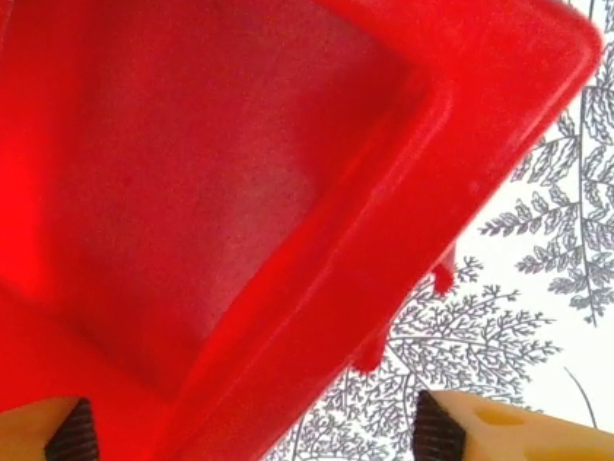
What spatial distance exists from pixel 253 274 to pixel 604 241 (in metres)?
0.08

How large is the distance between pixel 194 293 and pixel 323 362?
95 mm

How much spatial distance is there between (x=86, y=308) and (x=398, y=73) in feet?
0.40

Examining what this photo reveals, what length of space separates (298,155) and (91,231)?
0.07m

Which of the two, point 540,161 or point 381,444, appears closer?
point 540,161

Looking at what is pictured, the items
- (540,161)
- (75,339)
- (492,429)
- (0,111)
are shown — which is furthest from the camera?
(75,339)

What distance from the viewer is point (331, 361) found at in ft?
0.25

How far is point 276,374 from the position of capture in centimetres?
8.0

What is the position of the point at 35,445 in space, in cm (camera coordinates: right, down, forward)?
(-3.4, 2.7, 7.0)

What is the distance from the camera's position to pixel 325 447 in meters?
0.18

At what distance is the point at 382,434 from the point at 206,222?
0.258 ft

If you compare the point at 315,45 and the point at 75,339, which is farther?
the point at 75,339

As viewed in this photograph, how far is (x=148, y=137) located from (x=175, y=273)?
40 millimetres

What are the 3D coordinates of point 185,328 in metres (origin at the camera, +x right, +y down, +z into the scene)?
(-0.037, 0.030, 0.170)

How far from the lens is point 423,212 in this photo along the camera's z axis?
6.3cm

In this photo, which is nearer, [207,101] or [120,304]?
[207,101]

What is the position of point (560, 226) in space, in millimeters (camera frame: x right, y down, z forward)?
(55, -1, 131)

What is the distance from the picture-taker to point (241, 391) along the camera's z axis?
3.27 inches

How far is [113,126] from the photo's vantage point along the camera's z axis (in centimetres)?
14.9

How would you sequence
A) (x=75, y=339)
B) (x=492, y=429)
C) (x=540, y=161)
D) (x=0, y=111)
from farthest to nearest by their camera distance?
(x=75, y=339)
(x=0, y=111)
(x=540, y=161)
(x=492, y=429)

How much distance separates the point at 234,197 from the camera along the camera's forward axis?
148 mm

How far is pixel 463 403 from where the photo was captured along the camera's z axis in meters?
0.09

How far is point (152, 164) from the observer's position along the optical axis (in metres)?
0.15
